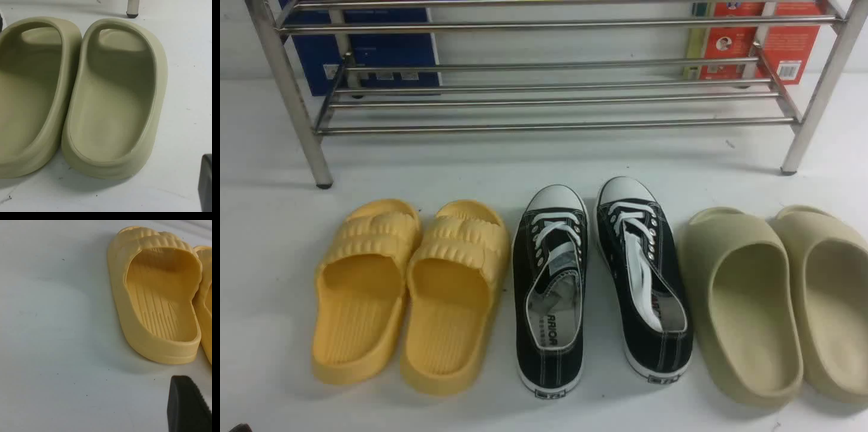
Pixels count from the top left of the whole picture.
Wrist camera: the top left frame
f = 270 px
<question>Let me know the depth of the rack leg at pixel x=132, y=9. [meters] No need to be exact. Reply in plain English.</question>
<answer>The rack leg at pixel x=132, y=9 sits about 0.50 meters away.</answer>
<question>How far into the scene is the spot at pixel x=1, y=154, counting from the camera in meters? No need to be exact. Reply in plain English.</question>
<answer>0.25 meters or so.</answer>
<question>i need the depth for the spot at pixel x=111, y=112
[meters] No need to be exact. Reply in plain English.</question>
<answer>The depth is 0.28 meters.</answer>
